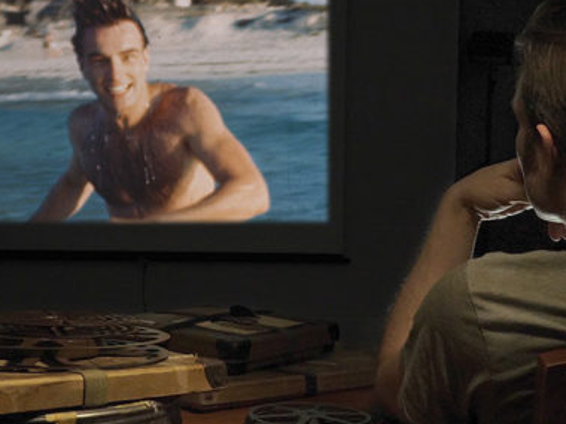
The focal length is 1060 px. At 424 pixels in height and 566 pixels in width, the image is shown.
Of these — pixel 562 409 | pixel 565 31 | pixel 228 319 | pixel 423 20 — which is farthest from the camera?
pixel 423 20

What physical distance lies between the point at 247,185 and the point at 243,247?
24 centimetres

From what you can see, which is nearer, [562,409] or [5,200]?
[562,409]

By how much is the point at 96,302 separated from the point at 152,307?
22 centimetres

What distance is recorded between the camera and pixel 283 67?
407 centimetres

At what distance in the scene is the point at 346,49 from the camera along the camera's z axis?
13.1ft

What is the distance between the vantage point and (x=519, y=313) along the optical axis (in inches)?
42.0

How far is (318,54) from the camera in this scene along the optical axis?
4.02 metres

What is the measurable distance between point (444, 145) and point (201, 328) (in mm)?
2586

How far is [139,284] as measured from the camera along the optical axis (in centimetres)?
403

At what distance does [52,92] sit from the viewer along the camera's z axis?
13.4ft

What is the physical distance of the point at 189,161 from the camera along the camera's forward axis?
412 centimetres

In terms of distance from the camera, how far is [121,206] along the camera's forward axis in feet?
13.4

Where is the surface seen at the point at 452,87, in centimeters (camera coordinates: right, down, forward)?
(63, -47, 399)

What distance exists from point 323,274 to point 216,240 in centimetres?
43

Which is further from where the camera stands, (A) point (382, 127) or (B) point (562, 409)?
(A) point (382, 127)

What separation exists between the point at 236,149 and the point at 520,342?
3096mm

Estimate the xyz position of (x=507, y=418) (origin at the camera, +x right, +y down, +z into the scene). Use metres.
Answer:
(0.22, 0.21, 1.07)

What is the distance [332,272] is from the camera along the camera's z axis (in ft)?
13.3

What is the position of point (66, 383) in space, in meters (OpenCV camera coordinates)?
(-0.20, 0.16, 0.97)

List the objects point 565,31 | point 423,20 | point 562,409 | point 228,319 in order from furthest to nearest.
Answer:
point 423,20
point 228,319
point 565,31
point 562,409

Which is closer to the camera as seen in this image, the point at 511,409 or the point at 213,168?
the point at 511,409

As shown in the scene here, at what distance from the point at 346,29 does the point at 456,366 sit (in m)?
3.01
